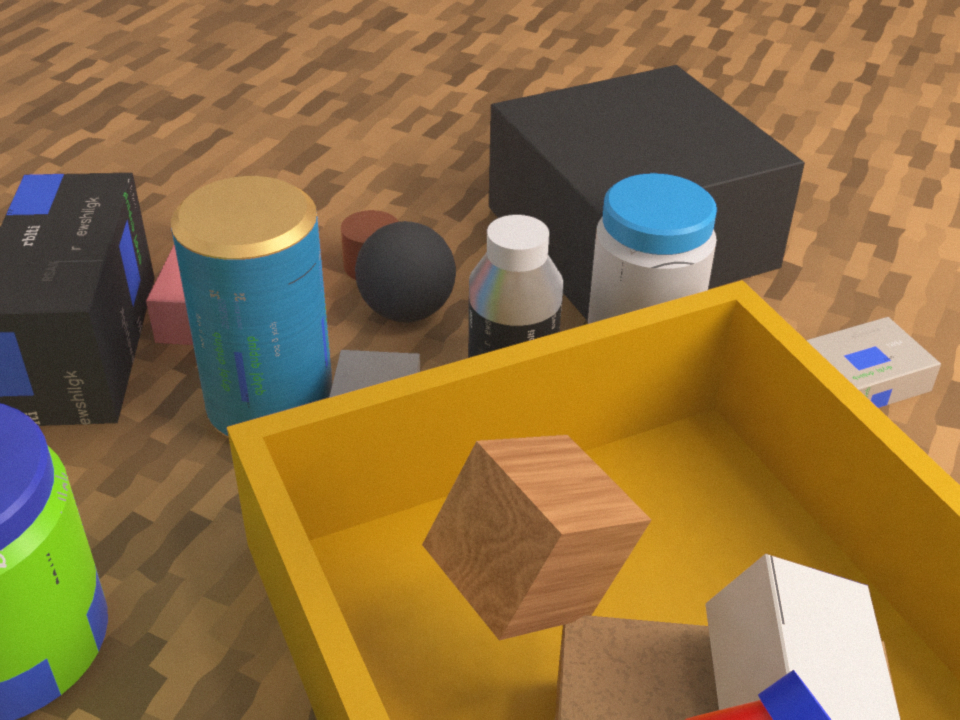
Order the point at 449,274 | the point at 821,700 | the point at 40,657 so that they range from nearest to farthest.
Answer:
the point at 821,700 < the point at 40,657 < the point at 449,274

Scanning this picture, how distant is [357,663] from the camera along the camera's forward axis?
0.394m

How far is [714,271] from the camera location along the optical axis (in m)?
0.679

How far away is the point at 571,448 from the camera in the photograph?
446 millimetres

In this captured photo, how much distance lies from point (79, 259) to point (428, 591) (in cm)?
24.4

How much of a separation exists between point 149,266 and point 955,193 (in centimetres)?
52.7

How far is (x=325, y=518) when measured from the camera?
1.722ft

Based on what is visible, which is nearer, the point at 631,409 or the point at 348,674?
the point at 348,674

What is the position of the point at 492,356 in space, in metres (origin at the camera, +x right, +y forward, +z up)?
(0.006, 0.520, 0.002)

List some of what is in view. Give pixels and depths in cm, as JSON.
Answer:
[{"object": "block", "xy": [533, 533], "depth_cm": 39.9}, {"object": "can", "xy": [253, 297], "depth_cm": 51.7}]

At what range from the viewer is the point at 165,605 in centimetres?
50.4

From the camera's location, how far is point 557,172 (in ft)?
2.115

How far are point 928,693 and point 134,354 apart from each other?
43.0 centimetres

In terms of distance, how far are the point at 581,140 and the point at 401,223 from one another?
0.394 ft

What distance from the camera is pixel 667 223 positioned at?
561 millimetres

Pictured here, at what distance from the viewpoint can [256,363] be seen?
21.31 inches

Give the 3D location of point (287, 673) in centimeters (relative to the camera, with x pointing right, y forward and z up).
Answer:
(-8.0, 47.8, -13.1)

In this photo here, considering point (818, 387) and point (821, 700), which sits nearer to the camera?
point (821, 700)
